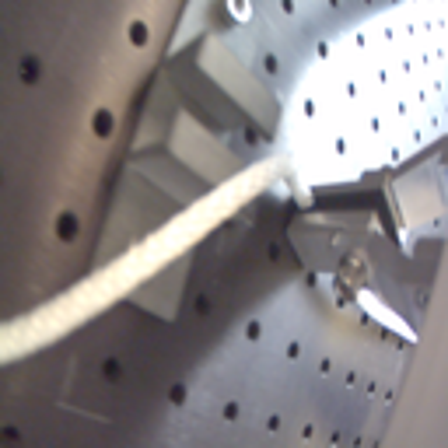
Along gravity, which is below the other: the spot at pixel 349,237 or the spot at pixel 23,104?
spot at pixel 23,104

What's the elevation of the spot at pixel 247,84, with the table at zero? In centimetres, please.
2.8

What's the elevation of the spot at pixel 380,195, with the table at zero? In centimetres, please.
4.3

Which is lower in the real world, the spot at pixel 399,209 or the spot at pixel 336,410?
spot at pixel 336,410

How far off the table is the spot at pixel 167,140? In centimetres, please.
2.7

